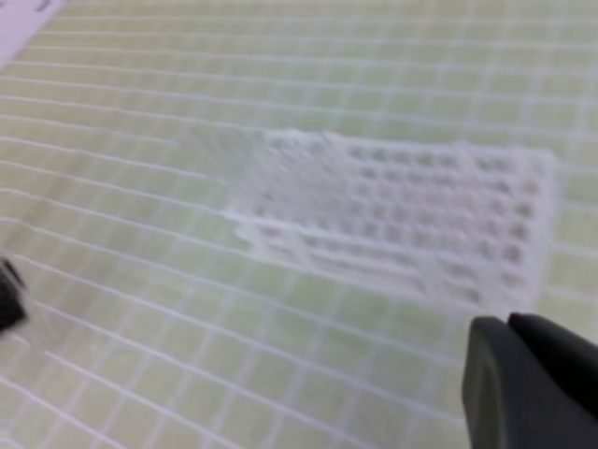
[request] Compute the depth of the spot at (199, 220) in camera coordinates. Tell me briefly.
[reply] Along the camera's viewing axis, the spot at (199, 220) is 58.8 centimetres out.
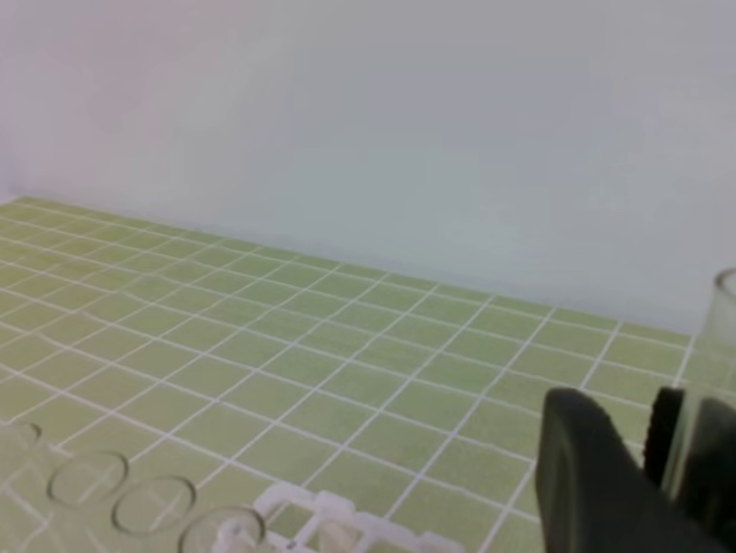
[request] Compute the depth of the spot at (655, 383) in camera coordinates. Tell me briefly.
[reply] Along the camera's viewing axis, the spot at (655, 383) is 43.3 centimetres out.
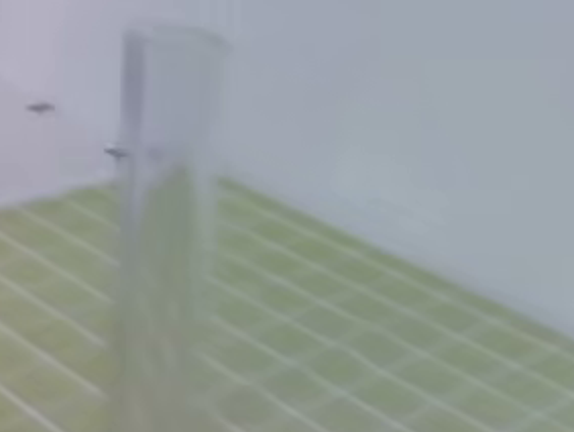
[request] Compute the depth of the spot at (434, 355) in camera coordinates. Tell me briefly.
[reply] Along the camera's viewing axis, the spot at (434, 355) is 81.5 centimetres out.
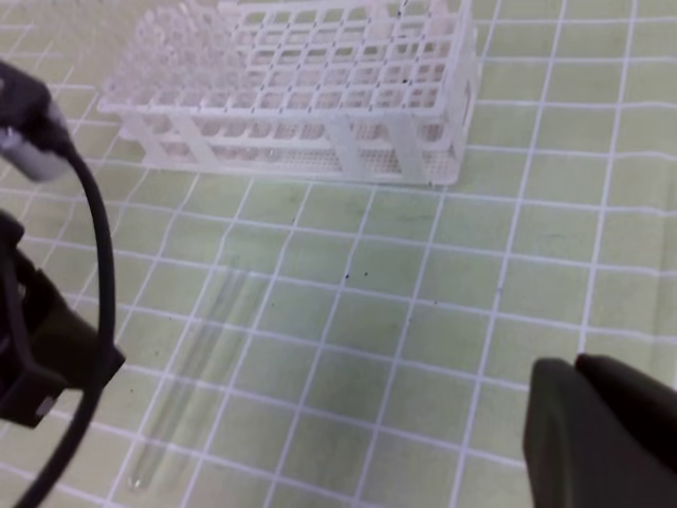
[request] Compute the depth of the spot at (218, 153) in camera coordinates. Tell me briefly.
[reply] Along the camera's viewing axis, the spot at (218, 153) is 46.5 centimetres out.
